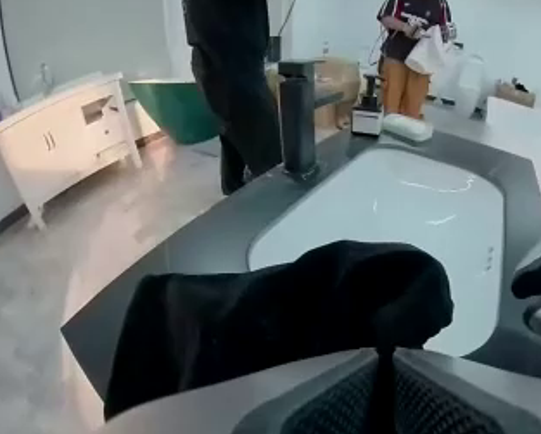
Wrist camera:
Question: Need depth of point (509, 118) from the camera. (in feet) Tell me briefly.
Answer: It's roughly 4.5ft from the lens.

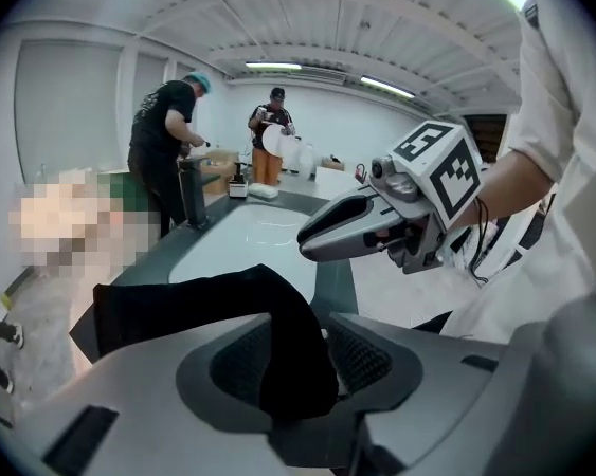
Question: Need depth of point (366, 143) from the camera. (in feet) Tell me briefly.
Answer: It's roughly 12.5ft from the lens.

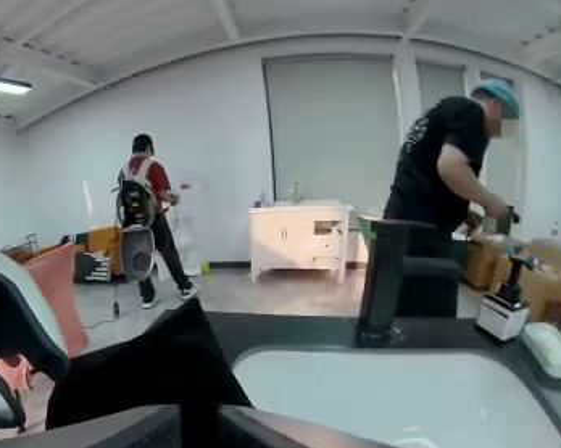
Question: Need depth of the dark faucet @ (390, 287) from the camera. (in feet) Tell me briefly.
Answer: It's roughly 1.2ft from the lens.

